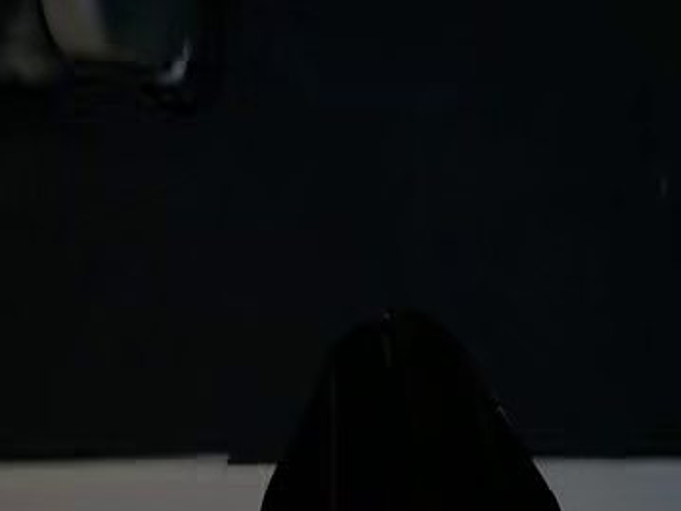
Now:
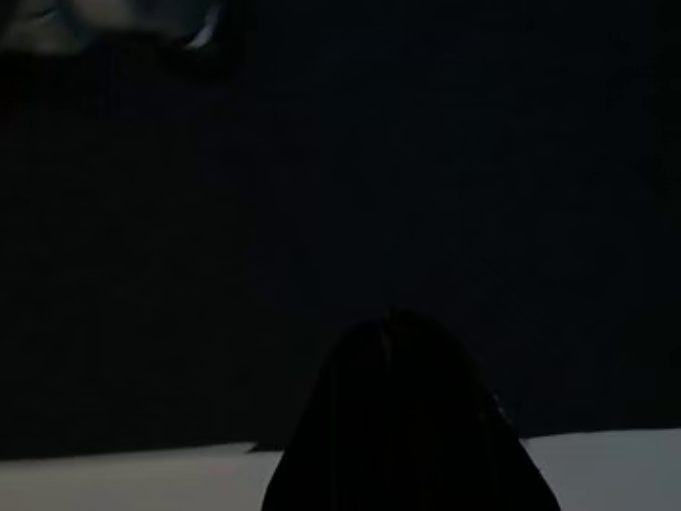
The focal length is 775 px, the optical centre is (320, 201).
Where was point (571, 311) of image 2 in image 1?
[541, 342]
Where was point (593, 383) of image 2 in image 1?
[563, 413]
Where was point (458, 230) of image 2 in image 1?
[430, 260]
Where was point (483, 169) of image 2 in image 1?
[455, 202]
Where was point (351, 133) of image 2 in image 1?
[327, 163]
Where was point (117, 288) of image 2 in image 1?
[101, 302]
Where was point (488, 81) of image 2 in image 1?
[462, 117]
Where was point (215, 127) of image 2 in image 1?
[196, 153]
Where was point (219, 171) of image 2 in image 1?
[199, 195]
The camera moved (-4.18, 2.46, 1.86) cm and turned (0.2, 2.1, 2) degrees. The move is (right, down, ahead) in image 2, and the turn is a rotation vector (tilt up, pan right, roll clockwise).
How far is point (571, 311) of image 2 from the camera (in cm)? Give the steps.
Same point in image 1: (541, 342)
Lens distortion: small
Without the rotation = (541, 342) rotated by (-0.2, -2.1, -2) degrees = (515, 336)
Disparity in x = 515 - 571 = -56 px
Pixels from centre = 515 - 320 = 195 px
Depth = (focal length * move right - pixels from centre * move ahead) / disparity = (775 * (-4.18) - 195 * 1.86) / (-56) = (-3239.5 - 362.7) / (-56) = -3602.2 / (-56) = 64.3 cm
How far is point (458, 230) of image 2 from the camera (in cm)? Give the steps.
Same point in image 1: (430, 260)
Lens distortion: small
Without the rotation = (430, 260) rotated by (-0.2, -2.1, -2) degrees = (403, 259)
Disparity in x = 403 - 458 = -55 px
Pixels from centre = 403 - 320 = 83 px
Depth = (focal length * move right - pixels from centre * move ahead) / disparity = (775 * (-4.18) - 83 * 1.86) / (-55) = (-3239.5 - 154.38) / (-55) = -3393.88 / (-55) = 61.7 cm
